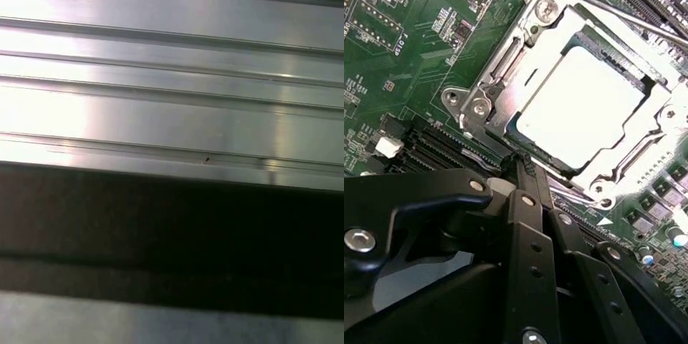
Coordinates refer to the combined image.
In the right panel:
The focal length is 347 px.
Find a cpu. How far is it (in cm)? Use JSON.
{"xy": [587, 111], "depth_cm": 15.0}
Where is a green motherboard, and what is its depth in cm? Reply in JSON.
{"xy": [378, 71], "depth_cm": 15.0}
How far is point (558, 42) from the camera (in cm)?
13.7
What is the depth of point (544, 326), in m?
0.071
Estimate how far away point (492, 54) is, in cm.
14.5
